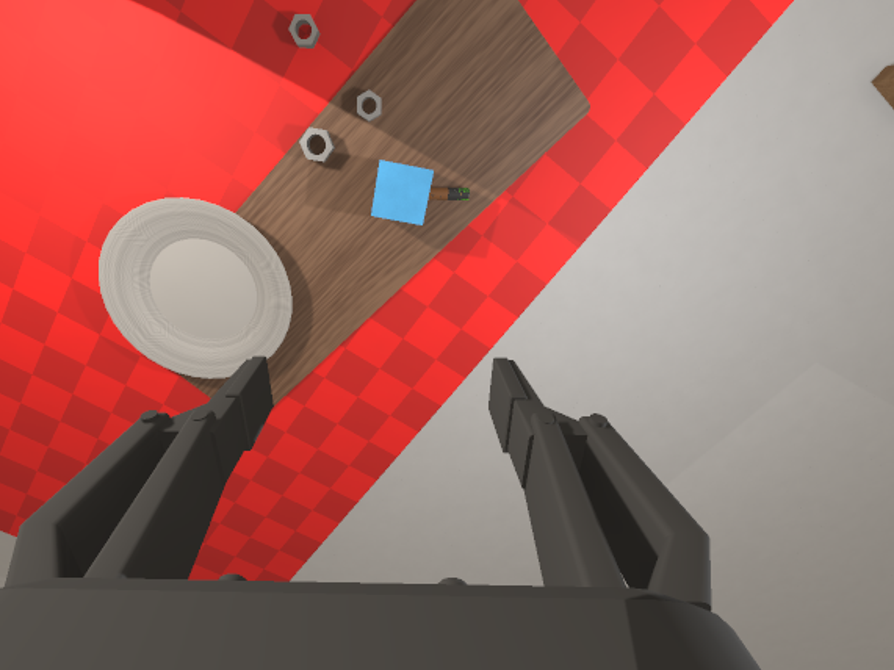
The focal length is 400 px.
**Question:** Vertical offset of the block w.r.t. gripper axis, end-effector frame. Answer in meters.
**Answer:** Up: 0.046 m

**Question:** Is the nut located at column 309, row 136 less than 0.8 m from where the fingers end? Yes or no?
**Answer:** Yes

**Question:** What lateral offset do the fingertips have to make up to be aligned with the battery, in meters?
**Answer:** Right: 0.061 m

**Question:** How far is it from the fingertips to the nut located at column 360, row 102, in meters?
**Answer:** 0.370 m

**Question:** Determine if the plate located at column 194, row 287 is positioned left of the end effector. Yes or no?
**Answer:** Yes

